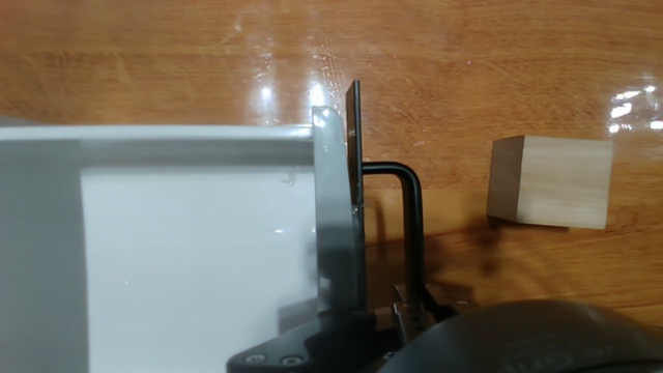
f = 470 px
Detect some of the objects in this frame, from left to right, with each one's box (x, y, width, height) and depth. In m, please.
- white plastic bin: [0, 125, 318, 248], 0.253 m
- wooden block: [487, 136, 126, 93], 0.310 m

